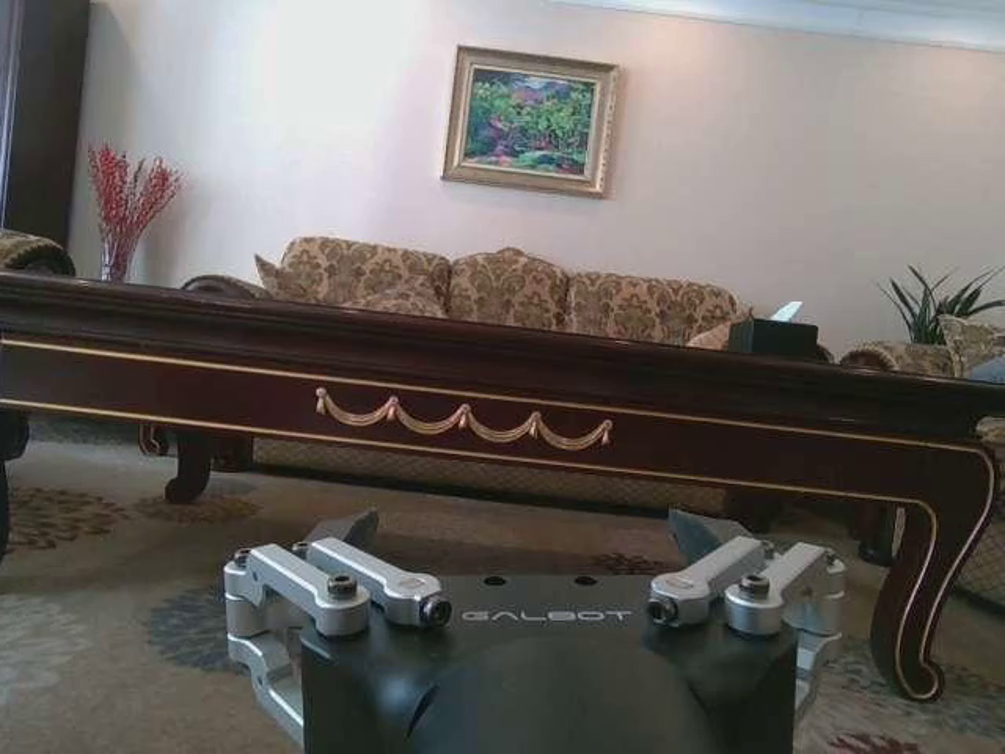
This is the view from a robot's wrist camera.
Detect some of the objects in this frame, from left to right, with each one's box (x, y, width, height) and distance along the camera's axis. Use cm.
1. floral carpet: [0, 441, 1005, 313], 88.5 cm
2. red branch: [88, 143, 94, 138], 288.5 cm
3. glass vase: [100, 240, 37, 43], 284.5 cm
4. floral patterned sofa: [184, 237, 562, 278], 274.5 cm
5. patterned throw pillow: [254, 254, 65, 49], 228.2 cm
6. patterned throw pillow: [342, 283, 104, 36], 260.9 cm
7. framed landscape painting: [443, 47, 174, 151], 302.3 cm
8. black tissue box: [729, 319, 92, 41], 112.6 cm
9. floral patterned sofa: [842, 317, 163, 291], 143.6 cm
10. green potted plant: [881, 265, 124, 79], 284.9 cm
11. patterned throw pillow: [939, 316, 66, 61], 174.2 cm

